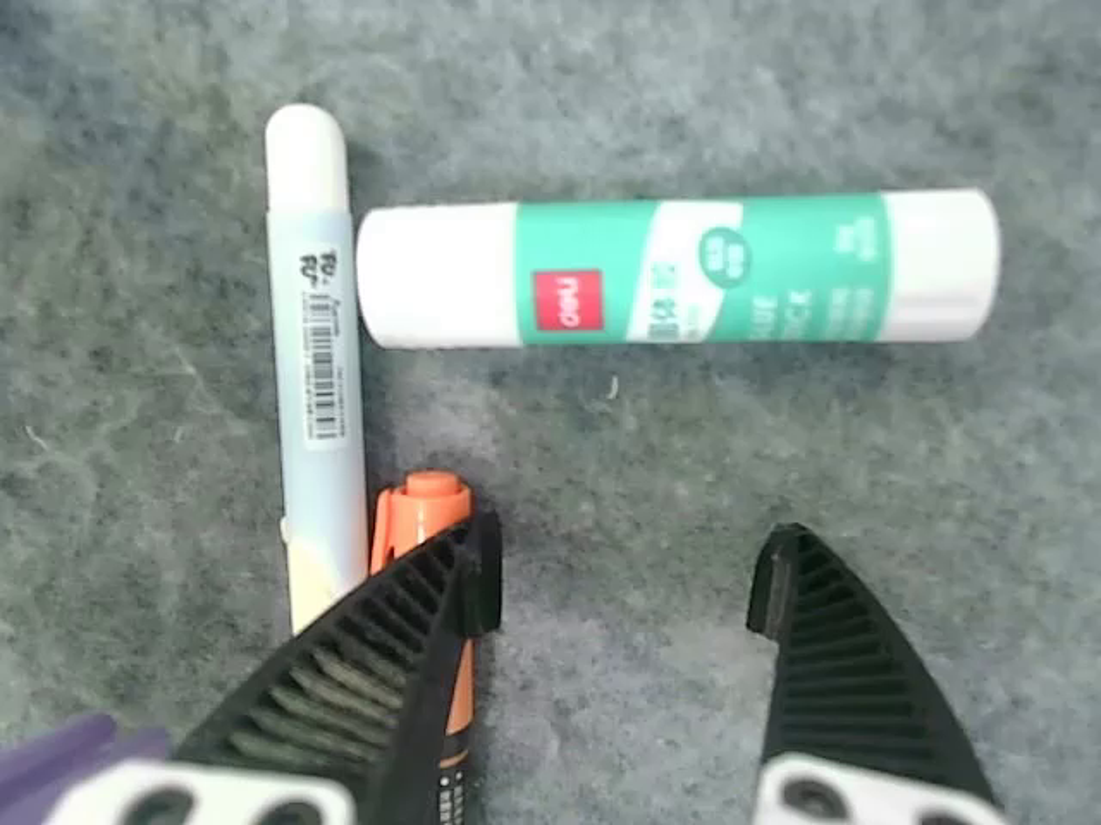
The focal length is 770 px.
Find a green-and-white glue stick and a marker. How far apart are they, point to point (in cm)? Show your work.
Green-and-white glue stick: pixel (888, 265), depth ≈ 9.7 cm
Marker: pixel (312, 262), depth ≈ 11.4 cm
Difference in the image plane ≈ 7.8 cm
Depth difference = 11.4 − 9.7 = 1.7 cm
Total distance = √(difference in the image plane² + depth difference²) = √(7.8² + 1.7²) = 8.0 cm
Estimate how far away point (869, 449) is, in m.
0.118
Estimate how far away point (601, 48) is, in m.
0.116
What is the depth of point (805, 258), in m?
0.098
